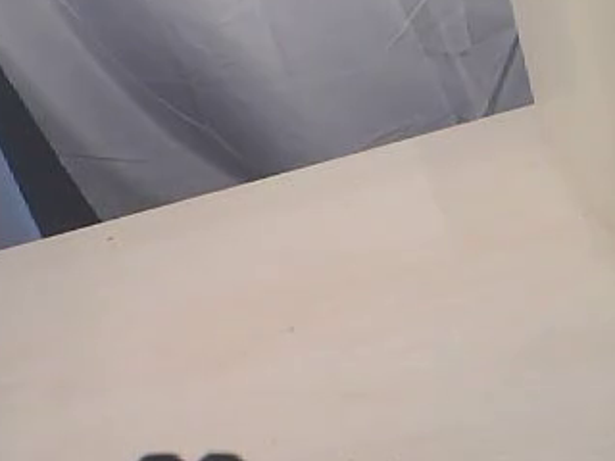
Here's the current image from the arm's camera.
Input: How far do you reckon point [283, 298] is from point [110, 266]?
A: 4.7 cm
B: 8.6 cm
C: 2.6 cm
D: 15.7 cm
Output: D
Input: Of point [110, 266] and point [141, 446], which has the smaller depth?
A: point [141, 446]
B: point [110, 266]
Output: A
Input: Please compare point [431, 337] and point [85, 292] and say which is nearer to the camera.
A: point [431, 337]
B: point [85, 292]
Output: A
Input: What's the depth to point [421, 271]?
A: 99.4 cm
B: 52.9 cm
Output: B
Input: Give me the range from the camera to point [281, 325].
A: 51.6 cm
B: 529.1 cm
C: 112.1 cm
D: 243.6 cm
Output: A
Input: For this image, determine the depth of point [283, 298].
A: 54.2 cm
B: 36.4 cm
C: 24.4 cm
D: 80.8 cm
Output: A
